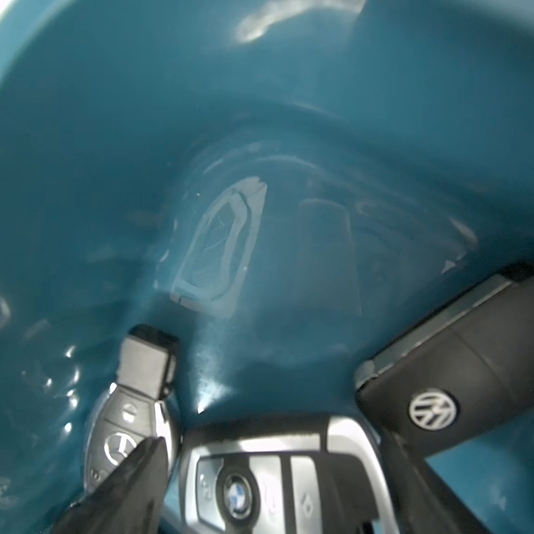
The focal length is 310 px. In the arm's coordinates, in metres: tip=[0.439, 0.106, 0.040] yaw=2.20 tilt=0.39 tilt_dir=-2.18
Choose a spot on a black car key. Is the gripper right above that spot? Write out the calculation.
Black car key: pixel (499, 351)
Spot straight below the gripper: (271, 451)
Error right in the picture ≈ 0.064 m
Error up in the picture ≈ 0.033 m
Picture right, in the arm's axes = (cos(yaw), sin(yaw)) = (cos(2.20), sin(2.20)) = (-0.589, 0.808)
Picture up, in the arm's axes = (-sin(yaw), cos(yaw)) = (-0.808, -0.589)
Move = error right × picture right + error up × picture up = 0.064 × (-0.589, 0.808) + 0.033 × (-0.808, -0.589) = (-0.064, 0.032) m
New position = tip + move = (0.439, 0.106) + (-0.064, 0.032) = (0.375, 0.138) m
Length of the move = √((-0.064)² + 0.032²) = 0.072 m
Lined up (within 0.02 m)? 0.072 ≥ 0.02, so no
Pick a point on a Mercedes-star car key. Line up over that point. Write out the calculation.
Mercedes-star car key: pixel (131, 413)
Spot straight below the gripper: (271, 451)
Error right in the picture ≈ -0.051 m
Error up in the picture ≈ 0.003 m
Picture right, in the arm's axes = (cos(yaw), sin(yaw)) = (cos(2.20), sin(2.20)) = (-0.589, 0.808)
Picture up, in the arm's axes = (-sin(yaw), cos(yaw)) = (-0.808, -0.589)
Move = error right × picture right + error up × picture up = -0.051 × (-0.589, 0.808) + 0.003 × (-0.808, -0.589) = (0.028, -0.043) m
New position = tip + move = (0.439, 0.106) + (0.028, -0.043) = (0.467, 0.063) m
Length of the move = √(0.028² + (-0.043)²) = 0.051 m
Lined up before the move (within 0.02 m)? 0.051 ≥ 0.02, so no
